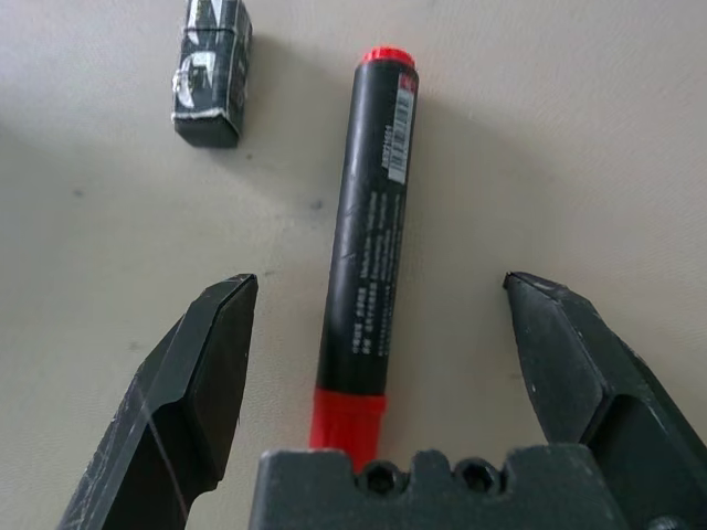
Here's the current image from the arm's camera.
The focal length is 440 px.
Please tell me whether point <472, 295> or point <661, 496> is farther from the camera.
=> Point <472, 295>
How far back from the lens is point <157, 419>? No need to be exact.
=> 3 inches
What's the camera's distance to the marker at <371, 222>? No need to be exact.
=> 4 inches
